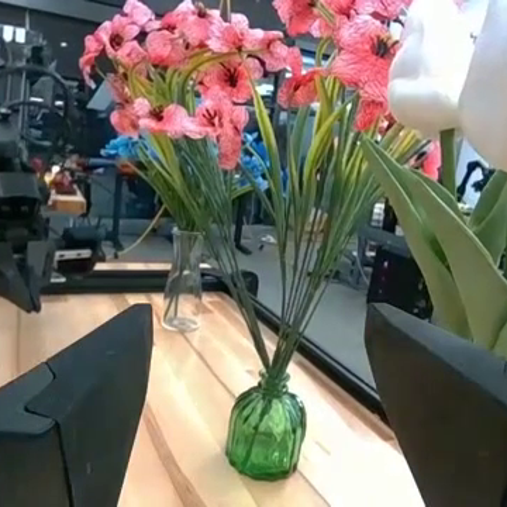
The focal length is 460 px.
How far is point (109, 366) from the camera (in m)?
0.074
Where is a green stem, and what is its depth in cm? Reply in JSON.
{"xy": [447, 135], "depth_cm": 15.6}
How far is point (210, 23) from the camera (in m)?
0.274
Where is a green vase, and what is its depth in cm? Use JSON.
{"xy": [265, 435], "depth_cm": 37.4}
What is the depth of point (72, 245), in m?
0.521
